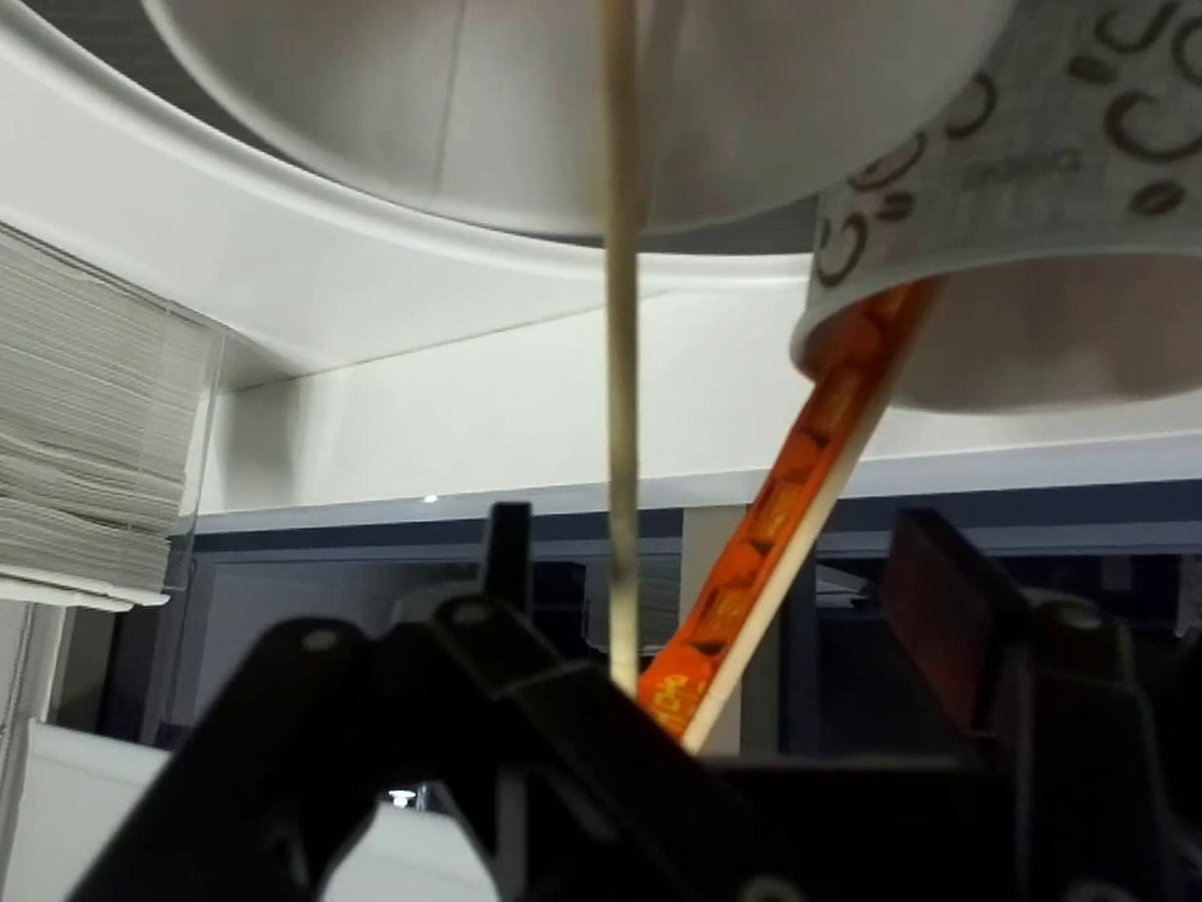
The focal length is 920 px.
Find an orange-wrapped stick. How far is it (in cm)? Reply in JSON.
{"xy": [693, 674], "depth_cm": 20.9}
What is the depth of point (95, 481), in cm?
53.4
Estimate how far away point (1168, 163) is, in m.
0.14
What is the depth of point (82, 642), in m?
1.15
